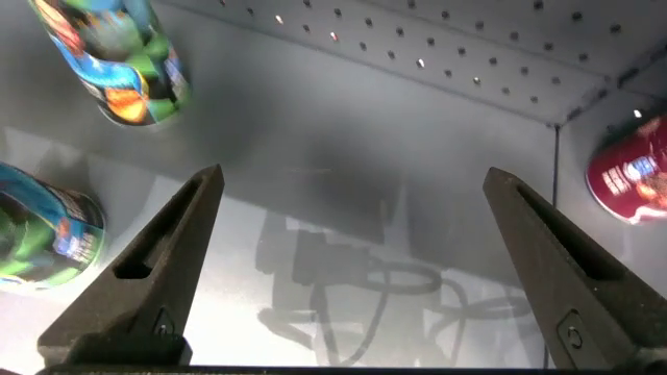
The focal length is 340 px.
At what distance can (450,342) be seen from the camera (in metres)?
0.248

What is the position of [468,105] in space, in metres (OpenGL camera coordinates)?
(0.127, 0.075, -0.316)

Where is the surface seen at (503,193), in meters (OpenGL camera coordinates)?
(0.057, -0.002, -0.112)

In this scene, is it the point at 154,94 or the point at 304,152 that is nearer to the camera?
the point at 154,94

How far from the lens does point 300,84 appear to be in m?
0.314

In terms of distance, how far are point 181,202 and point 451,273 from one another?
22.5 centimetres

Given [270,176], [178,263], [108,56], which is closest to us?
[178,263]

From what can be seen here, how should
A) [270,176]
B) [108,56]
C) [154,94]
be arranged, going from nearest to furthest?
[108,56], [154,94], [270,176]

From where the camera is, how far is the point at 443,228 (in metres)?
0.283

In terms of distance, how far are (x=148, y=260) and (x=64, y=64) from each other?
0.308m

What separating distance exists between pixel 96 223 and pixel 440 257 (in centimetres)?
25.4

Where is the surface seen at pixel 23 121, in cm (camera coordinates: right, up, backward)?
(-24.8, 5.3, -27.4)

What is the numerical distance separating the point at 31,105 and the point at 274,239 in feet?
0.754

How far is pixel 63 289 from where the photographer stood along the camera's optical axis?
23.0 cm

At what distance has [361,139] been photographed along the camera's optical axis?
1.008ft

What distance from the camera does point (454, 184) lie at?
0.986 ft

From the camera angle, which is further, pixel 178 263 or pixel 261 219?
pixel 261 219

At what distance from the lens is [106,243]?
246 mm

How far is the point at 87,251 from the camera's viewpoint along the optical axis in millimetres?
225

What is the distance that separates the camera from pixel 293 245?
0.861ft

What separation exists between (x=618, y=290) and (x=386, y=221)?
0.207 metres

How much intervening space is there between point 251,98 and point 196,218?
0.726ft

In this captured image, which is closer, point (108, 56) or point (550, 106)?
point (108, 56)
